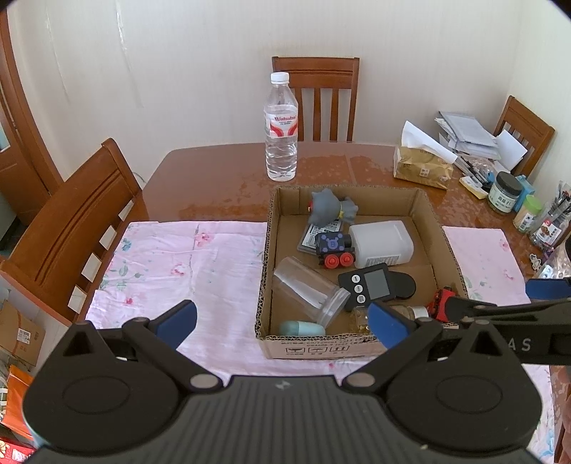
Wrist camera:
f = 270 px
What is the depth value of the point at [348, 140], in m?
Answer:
~1.196 metres.
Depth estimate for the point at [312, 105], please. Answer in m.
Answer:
~1.117 metres.
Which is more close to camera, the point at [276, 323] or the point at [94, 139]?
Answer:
The point at [276, 323].
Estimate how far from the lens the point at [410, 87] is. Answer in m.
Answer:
~1.041 metres.
